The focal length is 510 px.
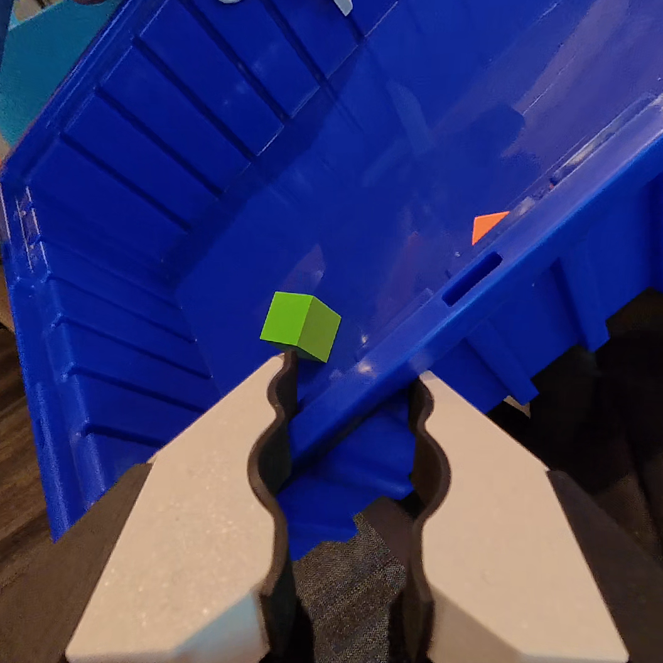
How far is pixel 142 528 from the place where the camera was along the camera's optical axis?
7.6cm

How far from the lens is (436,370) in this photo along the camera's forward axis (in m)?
0.140

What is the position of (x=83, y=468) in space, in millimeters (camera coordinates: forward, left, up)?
(177, 88, -51)

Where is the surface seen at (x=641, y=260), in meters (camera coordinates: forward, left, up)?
(0.153, -0.093, 0.019)

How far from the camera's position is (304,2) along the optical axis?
31.3cm

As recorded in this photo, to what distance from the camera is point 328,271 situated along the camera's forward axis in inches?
10.98

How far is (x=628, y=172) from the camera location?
4.15 inches

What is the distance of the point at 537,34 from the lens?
0.262 metres

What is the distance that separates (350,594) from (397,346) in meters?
1.462

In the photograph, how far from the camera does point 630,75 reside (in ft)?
0.738

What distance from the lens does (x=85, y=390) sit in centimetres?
20.4

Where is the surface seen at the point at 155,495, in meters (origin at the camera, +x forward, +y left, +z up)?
(0.083, 0.030, -0.029)

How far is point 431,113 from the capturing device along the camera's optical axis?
282 mm
